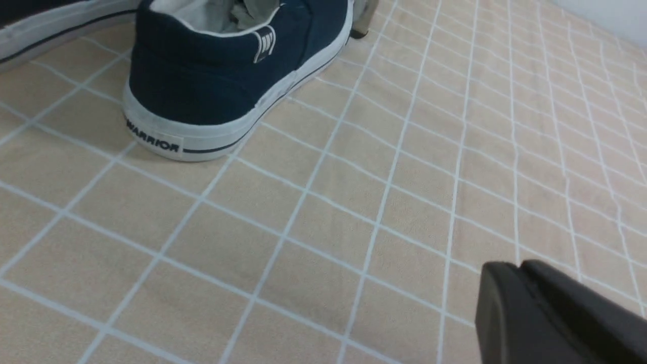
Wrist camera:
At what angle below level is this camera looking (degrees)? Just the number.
43
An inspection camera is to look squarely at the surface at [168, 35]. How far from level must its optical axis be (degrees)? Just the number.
19
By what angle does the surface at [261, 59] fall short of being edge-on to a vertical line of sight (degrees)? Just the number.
12
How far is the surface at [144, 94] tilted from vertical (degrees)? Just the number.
7
